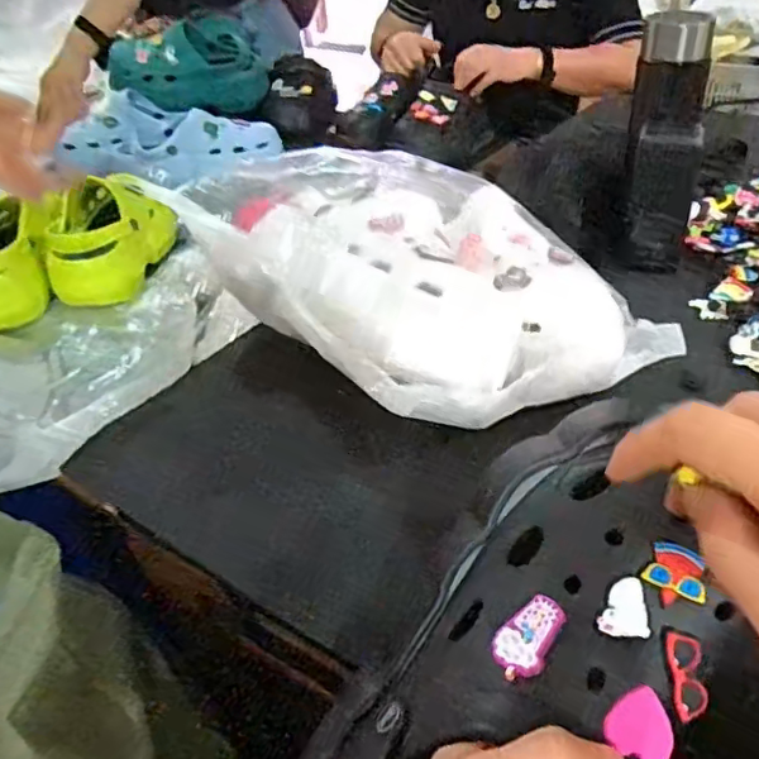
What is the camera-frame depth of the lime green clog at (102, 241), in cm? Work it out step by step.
Edges: (42, 238), (178, 238)
Physical size across the line of sight ≈ 17.4 cm
Size in the image = 178 − 42 = 136 px
Focal length ≈ 710 px
Distance = focal length × physical size ÷ size in the image = 710 × 17.4 ÷ 136 = 90.8 cm
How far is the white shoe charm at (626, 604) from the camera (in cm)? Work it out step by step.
Edges: (623, 577), (623, 638)
Physical size across the line of sight ≈ 2.4 cm
Size in the image = 638 − 577 = 61 px
Distance = focal length × physical size ÷ size in the image = 710 × 2.4 ÷ 61 = 27.9 cm
